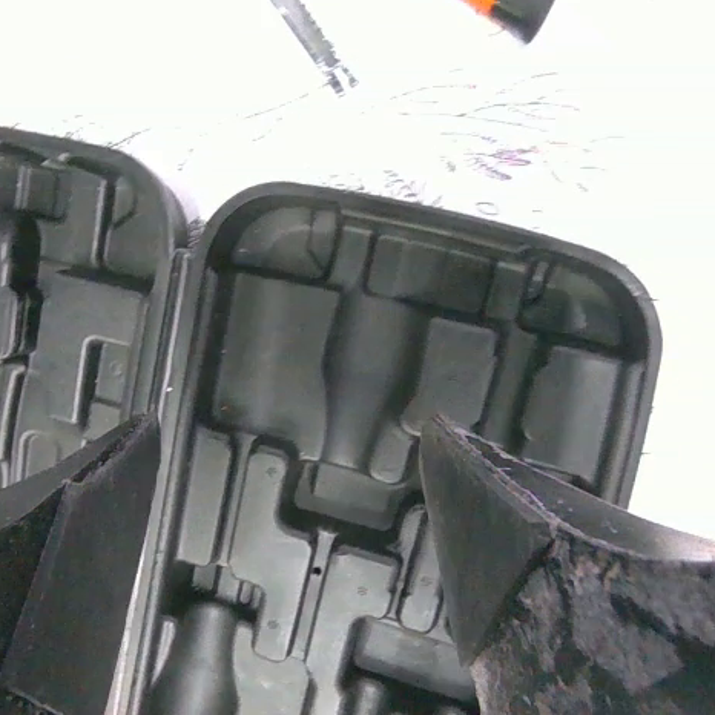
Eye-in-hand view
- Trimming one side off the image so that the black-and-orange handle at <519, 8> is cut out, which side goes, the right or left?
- right
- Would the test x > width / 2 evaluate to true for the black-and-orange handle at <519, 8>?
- yes
